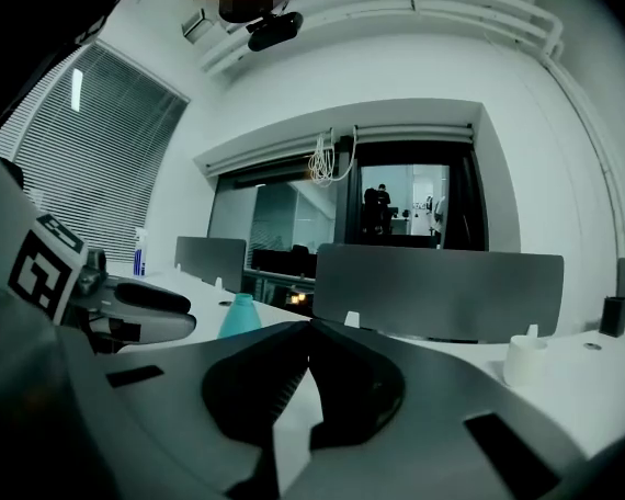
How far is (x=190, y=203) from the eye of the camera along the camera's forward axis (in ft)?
4.313

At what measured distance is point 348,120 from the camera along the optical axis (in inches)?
30.85

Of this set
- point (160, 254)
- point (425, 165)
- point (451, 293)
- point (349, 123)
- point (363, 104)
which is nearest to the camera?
point (451, 293)

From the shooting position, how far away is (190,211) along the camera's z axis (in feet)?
4.354

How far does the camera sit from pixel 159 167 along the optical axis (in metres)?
0.997

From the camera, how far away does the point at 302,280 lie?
58.44 inches

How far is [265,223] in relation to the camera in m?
1.588

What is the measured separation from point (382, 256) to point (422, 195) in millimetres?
913

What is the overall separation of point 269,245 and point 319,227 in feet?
1.790

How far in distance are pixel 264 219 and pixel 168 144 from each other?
1164 mm

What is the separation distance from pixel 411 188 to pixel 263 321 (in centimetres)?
121.0

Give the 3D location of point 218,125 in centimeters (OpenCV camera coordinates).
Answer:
(-85.1, -112.5, 116.0)

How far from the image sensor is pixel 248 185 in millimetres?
1615

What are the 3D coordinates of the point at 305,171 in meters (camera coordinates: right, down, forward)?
(-0.059, -0.668, 1.328)

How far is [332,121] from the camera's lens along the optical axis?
0.809 meters

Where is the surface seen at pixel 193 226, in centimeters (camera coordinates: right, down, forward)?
(-113.9, -21.6, 137.9)

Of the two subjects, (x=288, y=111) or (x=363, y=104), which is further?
(x=288, y=111)

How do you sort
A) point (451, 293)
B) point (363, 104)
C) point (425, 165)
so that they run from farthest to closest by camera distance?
1. point (425, 165)
2. point (363, 104)
3. point (451, 293)

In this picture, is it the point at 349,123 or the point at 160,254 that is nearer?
the point at 349,123

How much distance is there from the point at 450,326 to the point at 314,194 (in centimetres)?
126.0

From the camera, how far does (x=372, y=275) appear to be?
446 mm

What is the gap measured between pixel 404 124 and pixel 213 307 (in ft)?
4.137
